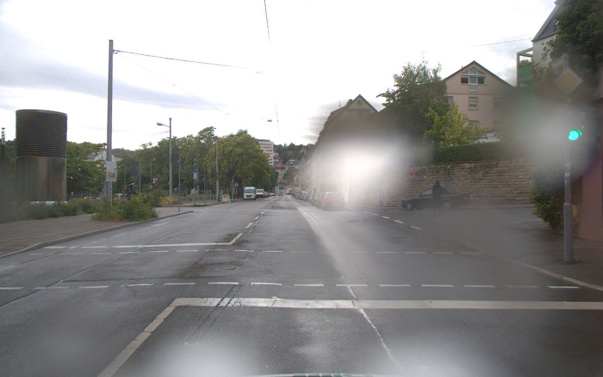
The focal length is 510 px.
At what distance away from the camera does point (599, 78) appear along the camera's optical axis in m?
12.7

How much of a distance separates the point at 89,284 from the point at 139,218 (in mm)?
15106

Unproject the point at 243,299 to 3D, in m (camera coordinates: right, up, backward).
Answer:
(-0.89, -1.54, -7.18)

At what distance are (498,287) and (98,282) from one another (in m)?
6.74

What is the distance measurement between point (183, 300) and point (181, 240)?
27.8 feet

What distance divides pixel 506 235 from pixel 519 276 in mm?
6676

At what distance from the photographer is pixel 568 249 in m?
11.9

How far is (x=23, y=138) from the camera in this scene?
90.8 feet

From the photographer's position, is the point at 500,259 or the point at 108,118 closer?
the point at 500,259

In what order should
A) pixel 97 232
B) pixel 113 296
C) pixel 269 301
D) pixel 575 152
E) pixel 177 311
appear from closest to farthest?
pixel 177 311 → pixel 269 301 → pixel 113 296 → pixel 575 152 → pixel 97 232

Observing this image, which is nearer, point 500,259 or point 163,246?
point 500,259

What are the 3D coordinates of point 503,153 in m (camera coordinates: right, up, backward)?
(13.31, 2.03, -34.17)

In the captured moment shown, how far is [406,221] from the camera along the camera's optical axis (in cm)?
2281

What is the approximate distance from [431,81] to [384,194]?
21.8 metres

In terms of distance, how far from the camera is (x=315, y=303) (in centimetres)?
712

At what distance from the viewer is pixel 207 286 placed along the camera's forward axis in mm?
7926

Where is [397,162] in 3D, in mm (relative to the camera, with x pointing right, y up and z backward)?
(7168, 1727, -39805)

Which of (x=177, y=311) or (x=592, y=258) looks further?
(x=592, y=258)

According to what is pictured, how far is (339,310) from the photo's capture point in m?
6.64

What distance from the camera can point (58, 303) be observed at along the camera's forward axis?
7120mm

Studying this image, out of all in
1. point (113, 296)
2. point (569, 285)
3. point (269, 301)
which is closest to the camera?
point (269, 301)

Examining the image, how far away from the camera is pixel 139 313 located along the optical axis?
6.42 metres

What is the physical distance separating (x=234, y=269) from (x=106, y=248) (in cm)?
559
